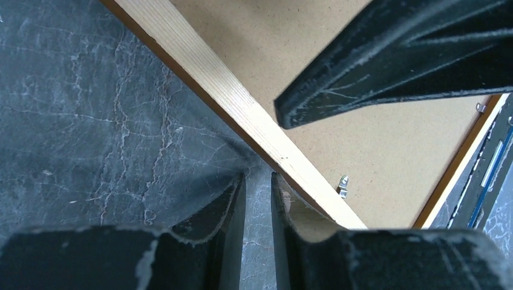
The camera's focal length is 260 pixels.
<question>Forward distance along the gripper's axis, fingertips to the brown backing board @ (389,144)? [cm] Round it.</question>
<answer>5 cm</answer>
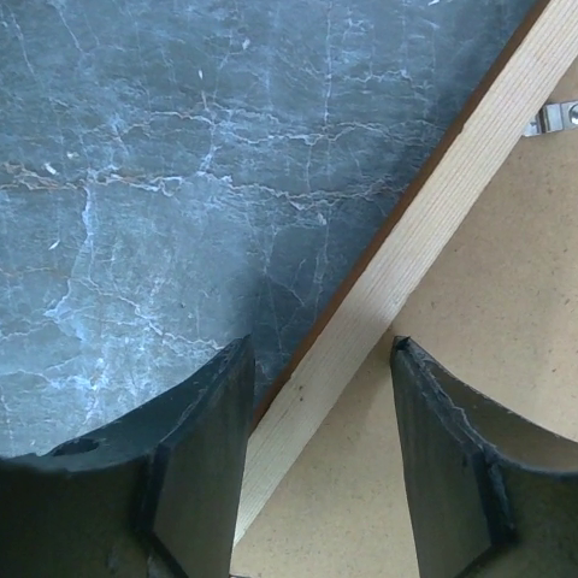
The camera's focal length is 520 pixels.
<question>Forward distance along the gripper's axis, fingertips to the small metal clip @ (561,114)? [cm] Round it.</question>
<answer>5 cm</answer>
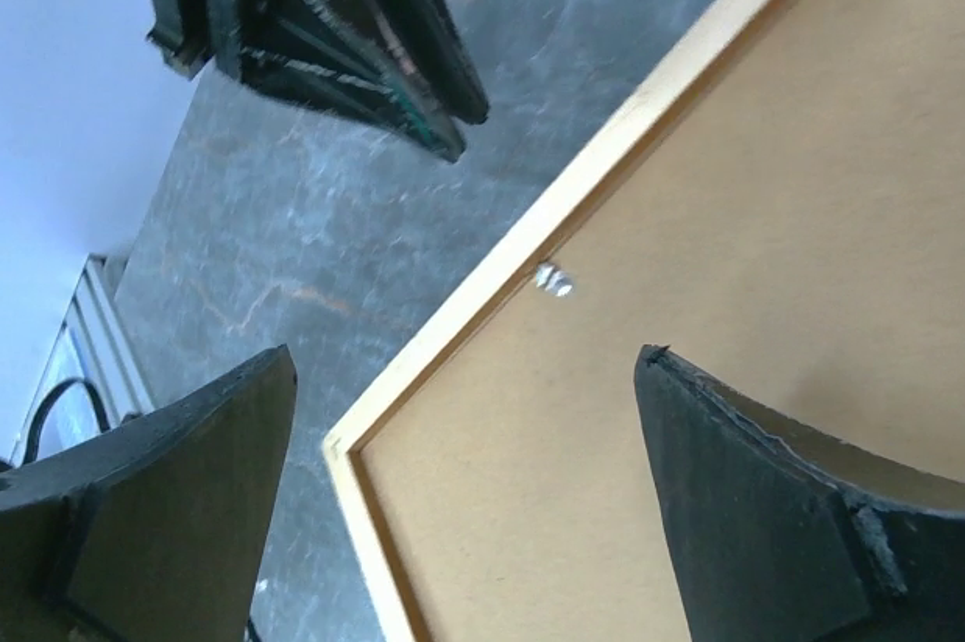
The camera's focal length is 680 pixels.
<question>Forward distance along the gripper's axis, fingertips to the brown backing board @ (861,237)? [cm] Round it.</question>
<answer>4 cm</answer>
